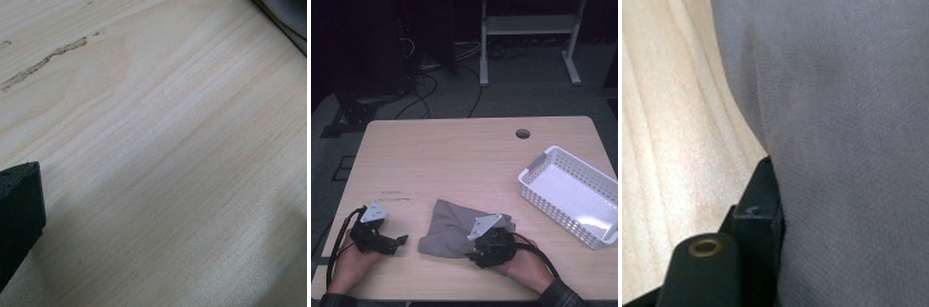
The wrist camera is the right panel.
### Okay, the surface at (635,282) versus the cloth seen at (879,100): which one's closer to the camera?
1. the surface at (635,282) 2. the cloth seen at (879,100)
2

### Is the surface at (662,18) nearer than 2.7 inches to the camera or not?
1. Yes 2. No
2

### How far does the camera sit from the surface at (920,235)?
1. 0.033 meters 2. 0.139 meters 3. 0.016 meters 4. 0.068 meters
4

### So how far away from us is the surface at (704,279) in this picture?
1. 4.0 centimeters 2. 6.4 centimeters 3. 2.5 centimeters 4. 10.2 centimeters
2

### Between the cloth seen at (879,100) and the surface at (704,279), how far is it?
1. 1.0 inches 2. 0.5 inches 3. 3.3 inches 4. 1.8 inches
4

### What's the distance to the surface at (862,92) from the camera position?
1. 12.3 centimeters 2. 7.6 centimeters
2

